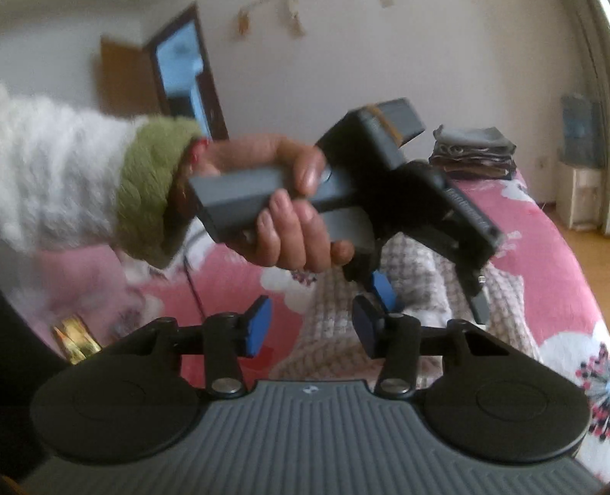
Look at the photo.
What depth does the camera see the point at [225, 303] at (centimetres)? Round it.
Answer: 51 centimetres
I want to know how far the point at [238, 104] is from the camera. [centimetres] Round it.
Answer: 206 centimetres
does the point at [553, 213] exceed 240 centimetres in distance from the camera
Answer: no
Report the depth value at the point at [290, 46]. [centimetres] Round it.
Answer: 161 centimetres
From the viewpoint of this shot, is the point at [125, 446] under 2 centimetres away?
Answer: no
